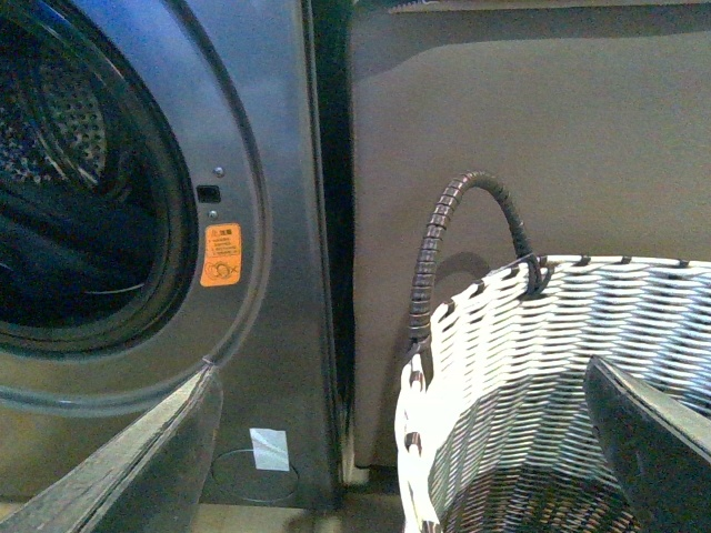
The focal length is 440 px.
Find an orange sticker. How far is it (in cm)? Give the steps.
Position in the image: (220, 254)
Edge pixels: (204, 254), (241, 254)
Size in pixels = 241 - 204 = 37 px
Actual size ~ 3.3 cm
Distance from the camera = focal length * actual size / size in pixels = 440 * 3.3 / 37 = 39.2 cm
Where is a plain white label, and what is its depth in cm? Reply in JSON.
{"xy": [268, 449], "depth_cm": 50.0}
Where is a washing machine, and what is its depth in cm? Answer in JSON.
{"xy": [278, 168], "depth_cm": 33.6}
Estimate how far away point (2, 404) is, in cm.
50.7
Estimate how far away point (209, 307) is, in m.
0.410
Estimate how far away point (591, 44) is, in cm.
29.4
